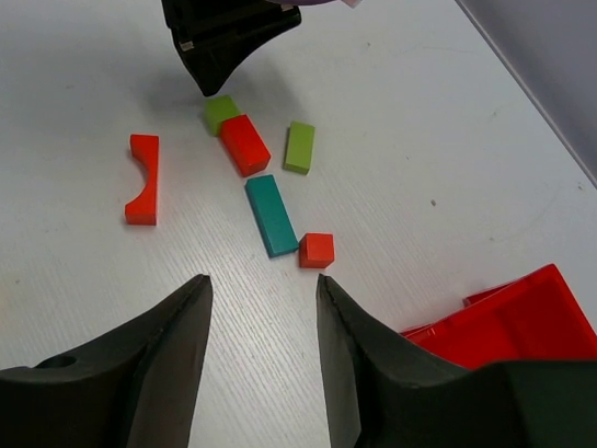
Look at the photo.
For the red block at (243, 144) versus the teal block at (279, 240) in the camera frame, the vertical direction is up.
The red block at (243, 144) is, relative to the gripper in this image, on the left.
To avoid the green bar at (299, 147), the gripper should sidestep left.
